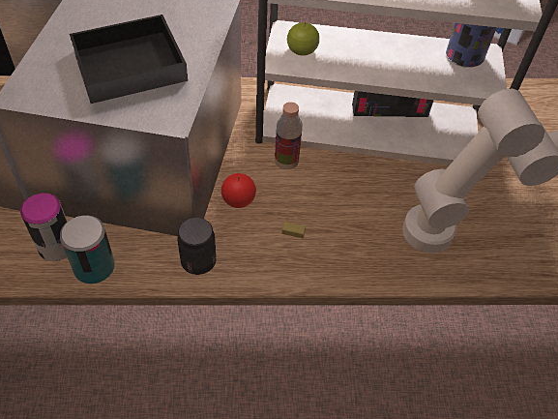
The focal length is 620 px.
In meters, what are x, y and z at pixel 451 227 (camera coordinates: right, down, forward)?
(0.315, 0.034, 1.150)

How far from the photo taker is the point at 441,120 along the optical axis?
1.350 meters

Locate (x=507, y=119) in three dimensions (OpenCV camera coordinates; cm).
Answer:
(33.9, -13.4, 93.9)

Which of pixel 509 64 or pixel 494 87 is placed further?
pixel 509 64

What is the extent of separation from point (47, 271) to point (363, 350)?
42.31 inches

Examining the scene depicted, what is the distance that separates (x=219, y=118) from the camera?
116.0 cm

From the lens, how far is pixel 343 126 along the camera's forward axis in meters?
1.326

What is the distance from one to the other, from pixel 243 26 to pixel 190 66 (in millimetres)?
1884

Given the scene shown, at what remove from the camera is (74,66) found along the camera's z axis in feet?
3.387

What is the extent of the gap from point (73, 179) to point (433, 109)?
30.56 inches

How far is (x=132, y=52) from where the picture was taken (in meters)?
1.055

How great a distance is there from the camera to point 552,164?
97.9 cm

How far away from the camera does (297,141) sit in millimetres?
1212

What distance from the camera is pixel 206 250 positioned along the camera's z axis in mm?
1047

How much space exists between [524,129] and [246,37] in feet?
6.665

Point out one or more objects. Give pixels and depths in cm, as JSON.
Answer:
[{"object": "jar", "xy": [196, 246], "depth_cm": 103.1}, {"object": "can", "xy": [87, 249], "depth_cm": 99.8}, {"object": "tray", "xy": [128, 57], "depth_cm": 104.7}]

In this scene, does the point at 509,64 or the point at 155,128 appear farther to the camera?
the point at 509,64
